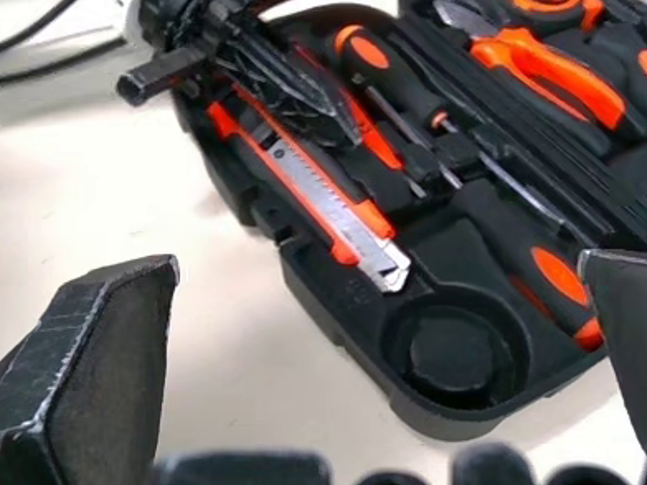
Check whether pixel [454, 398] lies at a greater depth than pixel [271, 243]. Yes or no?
No
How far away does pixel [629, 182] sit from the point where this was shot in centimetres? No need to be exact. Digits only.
30
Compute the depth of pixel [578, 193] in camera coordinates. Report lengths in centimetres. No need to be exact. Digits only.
29
